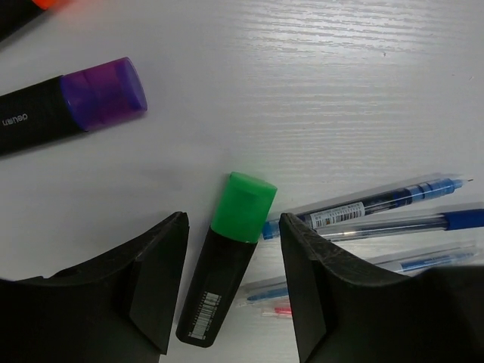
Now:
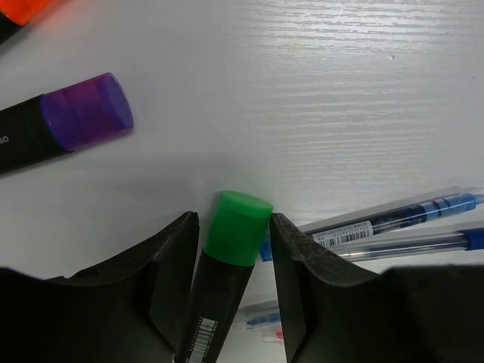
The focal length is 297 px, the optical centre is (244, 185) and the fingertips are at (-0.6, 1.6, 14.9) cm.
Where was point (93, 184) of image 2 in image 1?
[105, 165]
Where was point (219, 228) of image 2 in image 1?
[226, 205]
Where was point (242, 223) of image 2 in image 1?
[248, 201]
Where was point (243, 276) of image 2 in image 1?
[246, 252]
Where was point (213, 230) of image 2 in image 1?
[221, 207]
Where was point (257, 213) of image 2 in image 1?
[262, 193]
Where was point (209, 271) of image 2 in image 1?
[215, 247]
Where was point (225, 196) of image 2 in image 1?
[233, 176]
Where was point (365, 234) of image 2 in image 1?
[358, 214]
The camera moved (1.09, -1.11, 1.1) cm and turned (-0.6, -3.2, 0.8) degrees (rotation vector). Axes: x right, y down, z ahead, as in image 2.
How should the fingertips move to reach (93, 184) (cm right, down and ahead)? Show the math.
Same point in image 1: (105, 165)
Lens distortion: small
Without the rotation = (105, 165) rotated by (0.6, 3.2, -0.8) degrees = (124, 164)
Shift in x = 124 - 93 = 31 px
Pixels from centre = 124 - 244 = -120 px
Depth = (focal length × move right - pixels from centre × move ahead) / shift = (297 × 1.09 - (-120) × 1.1) / 31 = (323.73 - (-132)) / 31 = 455.73 / 31 = 14.7 cm
Right of the camera = (x - centre x) × depth / focal length = (93 - 244) × 14.7 / 297 = -7.5 cm
Down from the camera = (y - centre y) × depth / focal length = (184 - 185) × 14.7 / 297 = 0.0 cm
From the fingertips = (right, down, depth) - fingertips = (-7.5, 0.0, 14.7) - (-0.6, 1.6, 14.9) = (-6.9, -1.6, -0.2) cm
Would the fingertips close on that exact spot? no
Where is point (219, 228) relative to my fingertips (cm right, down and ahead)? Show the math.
Same point in image 1: (226, 205)
Lens distortion: small
Without the rotation = (226, 205) rotated by (0.6, 3.2, -0.8) degrees = (243, 202)
Shift in y = 202 - 228 = -26 px
Pixels from centre = 202 - 185 = 17 px
Depth = (focal length × move down - pixels from centre × move ahead) / shift = (297 × (-1.11) - 17 × 1.1) / (-26) = (-329.67 - 18.7) / (-26) = -348.37 / (-26) = 13.4 cm
Right of the camera = (x - centre x) × depth / focal length = (219 - 244) × 13.4 / 297 = -1.1 cm
Down from the camera = (y - centre y) × depth / focal length = (228 - 185) × 13.4 / 297 = 1.9 cm
From the fingertips = (right, down, depth) - fingertips = (-1.1, 1.9, 13.4) - (-0.6, 1.6, 14.9) = (-0.5, 0.3, -1.5) cm
Would the fingertips close on that exact spot? maybe
